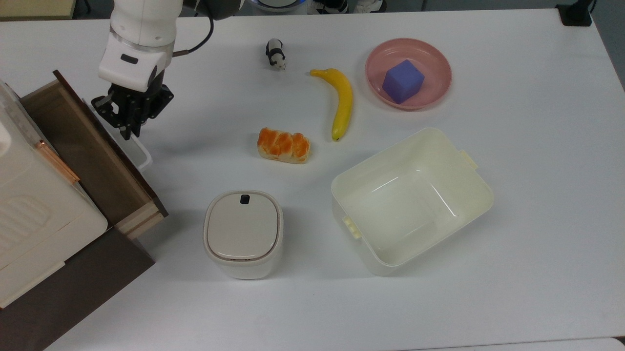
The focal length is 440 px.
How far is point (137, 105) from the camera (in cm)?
70.8
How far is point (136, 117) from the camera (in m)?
0.747
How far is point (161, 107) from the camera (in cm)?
75.1
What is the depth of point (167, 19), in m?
0.567
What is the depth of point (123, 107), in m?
0.693
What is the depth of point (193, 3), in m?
0.633
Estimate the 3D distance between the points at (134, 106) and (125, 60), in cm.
12.6
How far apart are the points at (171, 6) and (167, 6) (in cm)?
0.5
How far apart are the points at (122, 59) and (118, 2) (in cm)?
7.2
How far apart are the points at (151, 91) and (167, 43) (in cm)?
9.5
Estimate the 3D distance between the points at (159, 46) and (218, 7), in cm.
10.6
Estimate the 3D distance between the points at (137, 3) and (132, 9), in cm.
1.2
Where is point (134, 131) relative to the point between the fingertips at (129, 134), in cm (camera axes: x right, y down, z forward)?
0.8, -0.4, 0.0
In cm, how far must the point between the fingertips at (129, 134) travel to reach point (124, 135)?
1.7
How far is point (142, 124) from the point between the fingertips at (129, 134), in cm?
3.3
